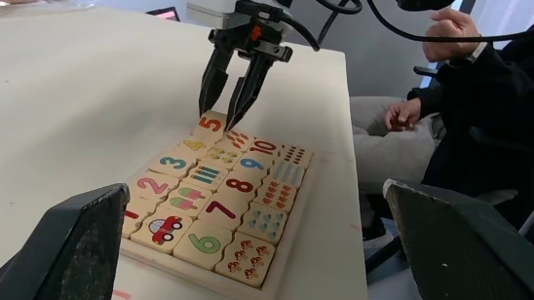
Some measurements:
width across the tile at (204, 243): 0.027 m
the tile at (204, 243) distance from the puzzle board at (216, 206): 0.040 m
